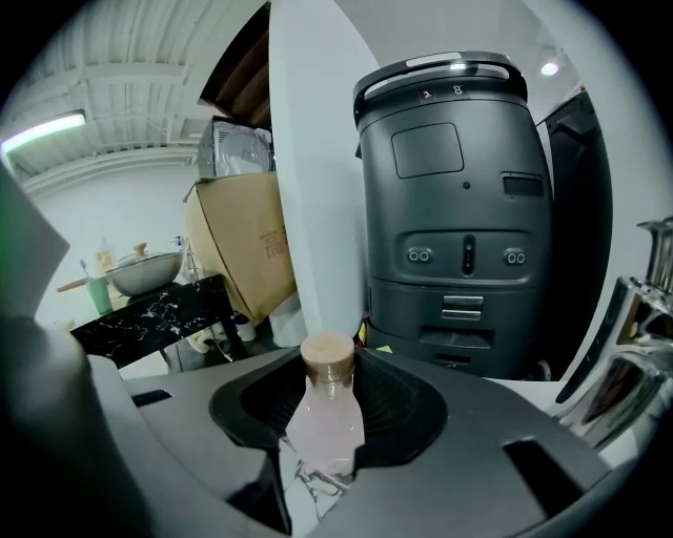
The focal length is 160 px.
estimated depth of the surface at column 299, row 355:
9 cm
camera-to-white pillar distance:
48 cm
